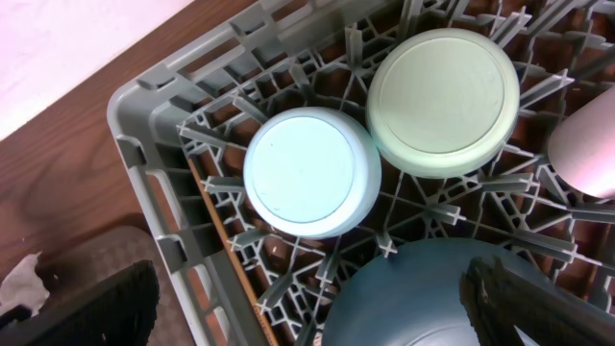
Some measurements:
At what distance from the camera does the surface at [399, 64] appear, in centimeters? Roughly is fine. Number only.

22

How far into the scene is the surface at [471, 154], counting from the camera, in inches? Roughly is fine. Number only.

8

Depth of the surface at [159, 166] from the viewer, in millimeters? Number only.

292

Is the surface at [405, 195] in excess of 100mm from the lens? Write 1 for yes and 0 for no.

1

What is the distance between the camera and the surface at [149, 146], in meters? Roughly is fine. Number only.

0.30

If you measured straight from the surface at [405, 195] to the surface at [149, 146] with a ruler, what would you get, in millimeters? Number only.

250

